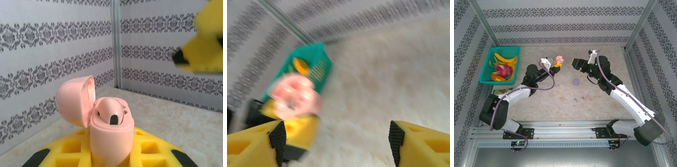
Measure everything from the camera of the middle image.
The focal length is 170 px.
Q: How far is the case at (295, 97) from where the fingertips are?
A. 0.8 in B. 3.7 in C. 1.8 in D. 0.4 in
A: B
